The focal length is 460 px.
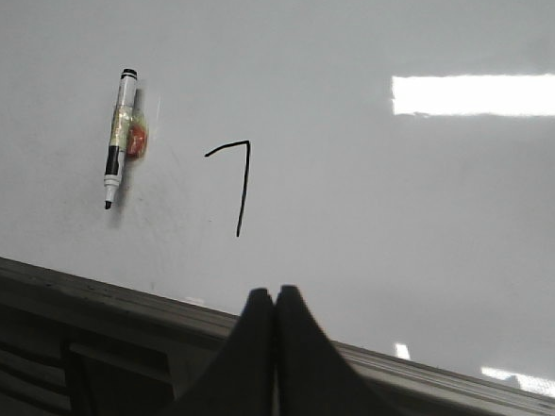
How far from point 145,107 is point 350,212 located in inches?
9.29

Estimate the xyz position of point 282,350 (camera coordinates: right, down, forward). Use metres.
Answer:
(0.001, 0.027, 0.087)

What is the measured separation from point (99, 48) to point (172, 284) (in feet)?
0.921

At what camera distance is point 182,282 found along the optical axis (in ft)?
1.265

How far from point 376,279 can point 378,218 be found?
4.5 centimetres

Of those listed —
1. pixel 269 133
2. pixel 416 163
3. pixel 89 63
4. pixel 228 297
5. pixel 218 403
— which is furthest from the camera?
pixel 89 63

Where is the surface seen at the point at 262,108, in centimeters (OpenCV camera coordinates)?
(-1.3, -8.7, 40.3)

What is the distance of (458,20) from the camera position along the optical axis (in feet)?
1.183

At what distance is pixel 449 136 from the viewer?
339 mm

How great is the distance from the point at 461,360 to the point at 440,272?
57mm

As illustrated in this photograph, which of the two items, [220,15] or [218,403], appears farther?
[220,15]

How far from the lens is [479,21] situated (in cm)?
35.4

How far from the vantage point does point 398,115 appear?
357mm

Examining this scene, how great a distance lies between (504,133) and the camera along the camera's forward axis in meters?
0.327

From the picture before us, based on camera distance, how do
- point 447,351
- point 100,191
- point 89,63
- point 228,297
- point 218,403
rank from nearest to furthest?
point 218,403, point 447,351, point 228,297, point 100,191, point 89,63

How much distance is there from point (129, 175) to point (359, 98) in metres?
0.223

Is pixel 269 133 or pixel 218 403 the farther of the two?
pixel 269 133

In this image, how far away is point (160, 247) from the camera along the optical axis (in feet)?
1.321

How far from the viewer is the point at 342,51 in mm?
390

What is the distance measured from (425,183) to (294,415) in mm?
294

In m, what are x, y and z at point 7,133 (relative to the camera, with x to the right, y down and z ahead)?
(-0.299, -0.083, 0.511)

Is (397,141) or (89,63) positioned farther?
(89,63)

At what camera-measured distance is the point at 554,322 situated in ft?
0.943
